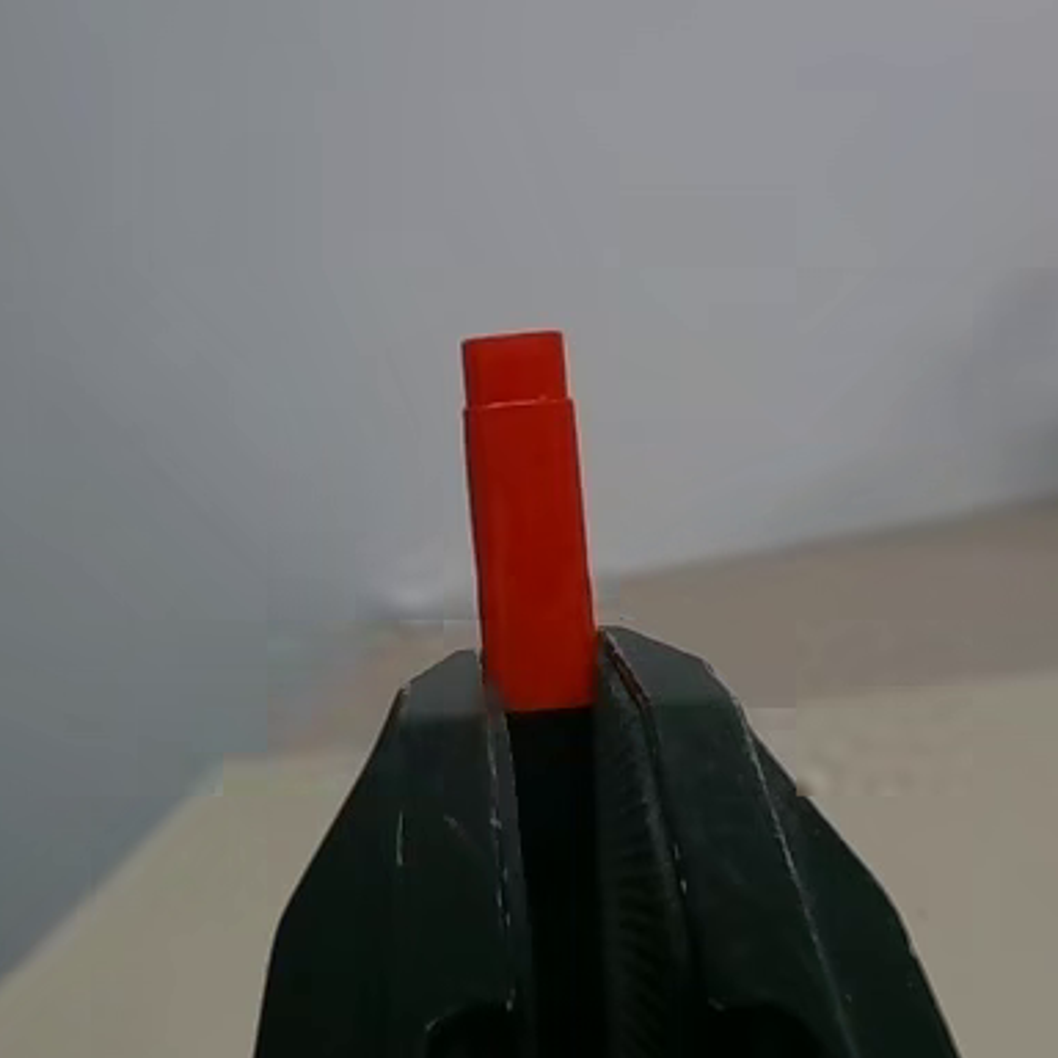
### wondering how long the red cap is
Estimated 3.4 centimetres.

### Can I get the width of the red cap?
It's about 1.0 centimetres across.

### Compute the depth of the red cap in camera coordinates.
9.4 centimetres from the camera.

